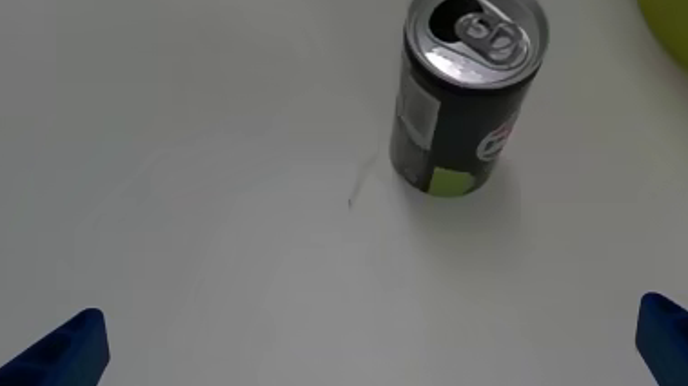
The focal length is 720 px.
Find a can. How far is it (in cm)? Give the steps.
Location: (467, 57)
Edge pixels: (402, 64), (519, 103)
Span in the image = √((519 − 402)² + (103 − 64)²) = 123 px
Physical span ≈ 4.5 cm
Depth = focal length × physical span ÷ span in the image = 720 × 4.5 ÷ 123 = 26.3 cm
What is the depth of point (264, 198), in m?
0.32
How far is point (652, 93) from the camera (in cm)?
36.4
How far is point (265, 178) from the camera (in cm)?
32.5
